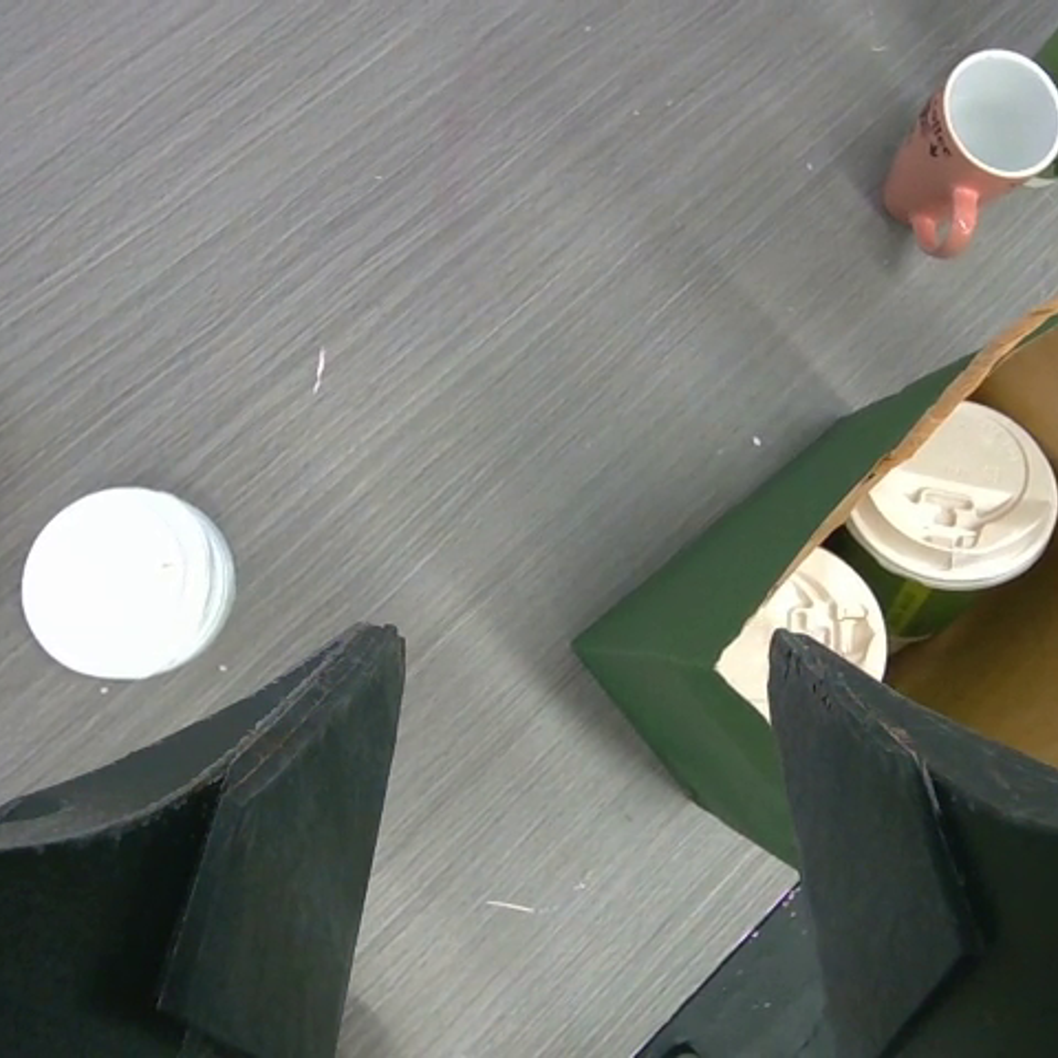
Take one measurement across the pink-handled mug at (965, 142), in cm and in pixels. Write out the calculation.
True size ≈ 6.1 cm
Opposite edges: (927, 104), (1011, 188)
Size in the image = √((1011 − 927)² + (188 − 104)²) = 119 px
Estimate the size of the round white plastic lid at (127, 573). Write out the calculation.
True size ≈ 8.8 cm
Opposite edges: (127, 488), (127, 677)
Size in the image = 677 − 488 = 189 px
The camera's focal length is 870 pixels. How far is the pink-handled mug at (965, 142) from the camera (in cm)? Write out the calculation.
Distance from the camera = focal length × true size ÷ size in the image = 870 × 6.1 ÷ 119 = 44.6 cm
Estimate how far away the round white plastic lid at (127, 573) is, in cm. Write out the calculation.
Distance from the camera = focal length × true size ÷ size in the image = 870 × 8.8 ÷ 189 = 40.5 cm
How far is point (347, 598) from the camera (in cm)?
44.2
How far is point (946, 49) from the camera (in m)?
0.541
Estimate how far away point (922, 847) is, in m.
0.080
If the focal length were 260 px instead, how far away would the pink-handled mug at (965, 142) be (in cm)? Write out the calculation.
Distance from the camera = focal length × true size ÷ size in the image = 260 × 6.1 ÷ 119 = 13.3 cm
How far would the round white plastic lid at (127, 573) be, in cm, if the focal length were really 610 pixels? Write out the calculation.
Distance from the camera = focal length × true size ÷ size in the image = 610 × 8.8 ÷ 189 = 28.4 cm
